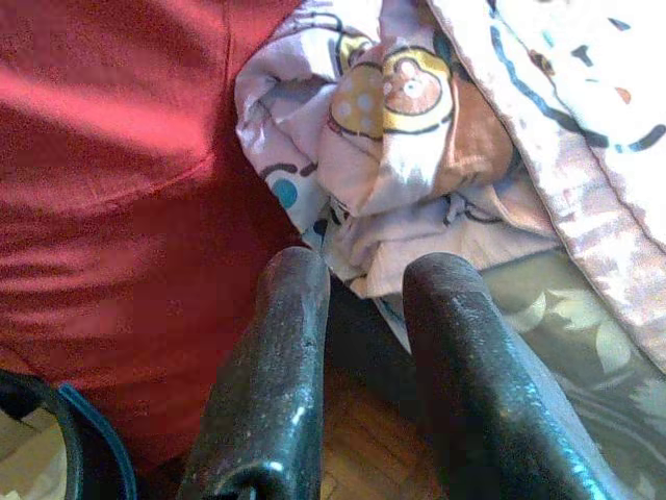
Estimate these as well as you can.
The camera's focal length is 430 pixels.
Ranking the point at column 598, row 248 and the point at column 204, row 167 by depth, the farther comes out as the point at column 204, row 167.
Looking through the camera, the point at column 20, row 335 is about 34.5 centimetres away.
From the camera's viewpoint, the closer of the point at column 433, row 206 and the point at column 154, row 79 is the point at column 154, row 79.
Measured in 3D, the distance from the point at column 80, row 32 to the point at column 154, row 79 is 6.0 centimetres.
